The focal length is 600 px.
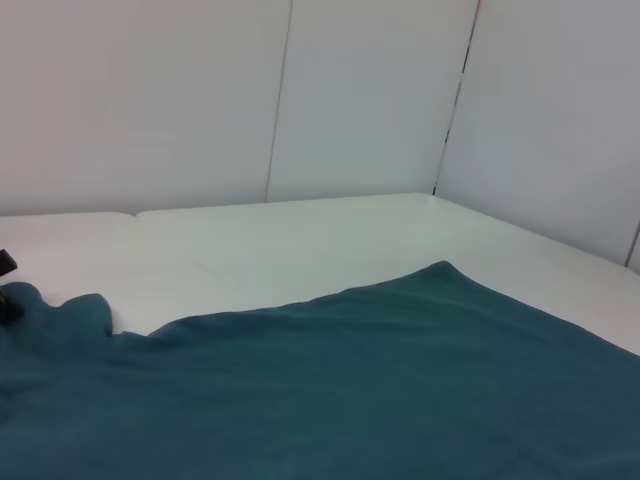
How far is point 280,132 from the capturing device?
36.52 inches

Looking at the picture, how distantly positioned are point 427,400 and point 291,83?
22.96 inches

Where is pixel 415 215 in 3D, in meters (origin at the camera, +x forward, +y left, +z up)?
(1.008, -0.148, 0.043)

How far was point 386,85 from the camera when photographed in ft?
3.35

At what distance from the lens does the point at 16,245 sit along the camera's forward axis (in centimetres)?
62.5

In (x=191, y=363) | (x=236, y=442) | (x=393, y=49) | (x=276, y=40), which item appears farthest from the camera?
(x=393, y=49)

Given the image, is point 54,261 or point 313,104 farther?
point 313,104

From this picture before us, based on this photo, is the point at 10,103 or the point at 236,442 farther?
the point at 10,103

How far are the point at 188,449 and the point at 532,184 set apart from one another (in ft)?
2.71

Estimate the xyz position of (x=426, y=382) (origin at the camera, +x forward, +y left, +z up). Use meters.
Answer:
(0.486, -0.080, -0.113)

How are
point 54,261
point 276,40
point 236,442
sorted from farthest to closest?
point 276,40, point 54,261, point 236,442

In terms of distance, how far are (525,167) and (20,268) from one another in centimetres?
79.5

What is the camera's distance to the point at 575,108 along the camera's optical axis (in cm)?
96.2

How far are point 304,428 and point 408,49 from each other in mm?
774

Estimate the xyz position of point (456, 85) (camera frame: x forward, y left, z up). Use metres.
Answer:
(1.123, -0.240, 0.288)

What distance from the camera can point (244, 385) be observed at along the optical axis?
43.7 centimetres

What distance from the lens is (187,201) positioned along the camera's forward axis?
0.87 m

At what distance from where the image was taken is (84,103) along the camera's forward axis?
0.73m

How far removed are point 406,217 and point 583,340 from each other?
41.2 cm

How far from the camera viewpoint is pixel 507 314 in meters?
0.65

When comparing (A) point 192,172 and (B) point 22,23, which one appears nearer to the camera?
(B) point 22,23

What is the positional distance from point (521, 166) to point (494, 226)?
0.381ft

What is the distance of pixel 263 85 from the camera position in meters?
0.88
